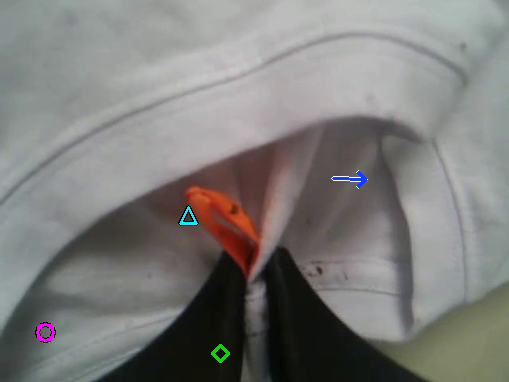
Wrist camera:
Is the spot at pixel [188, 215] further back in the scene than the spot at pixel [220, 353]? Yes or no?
yes
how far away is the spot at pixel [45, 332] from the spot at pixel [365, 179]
0.10 metres
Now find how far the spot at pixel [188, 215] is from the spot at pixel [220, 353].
0.05 metres
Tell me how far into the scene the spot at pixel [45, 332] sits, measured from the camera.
0.10 metres
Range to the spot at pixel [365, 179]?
0.12 metres
